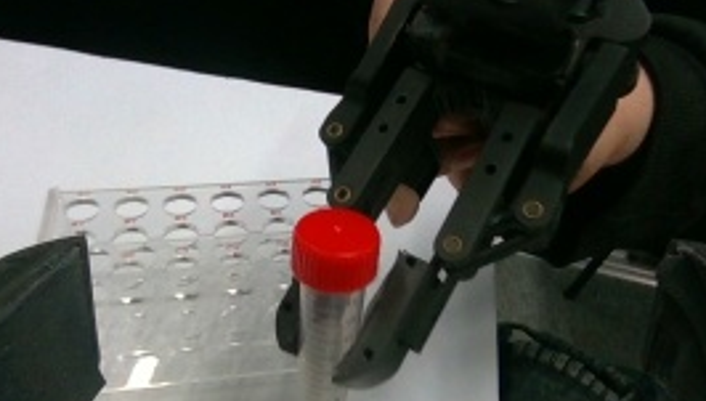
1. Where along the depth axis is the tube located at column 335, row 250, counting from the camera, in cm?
13.1 centimeters
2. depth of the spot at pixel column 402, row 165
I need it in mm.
184 millimeters
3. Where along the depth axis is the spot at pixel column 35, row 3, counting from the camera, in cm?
119.4 centimeters
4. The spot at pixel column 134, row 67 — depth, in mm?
544 millimeters
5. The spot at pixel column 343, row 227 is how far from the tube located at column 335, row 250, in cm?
1.0 centimeters
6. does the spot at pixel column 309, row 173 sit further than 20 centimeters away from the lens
Yep
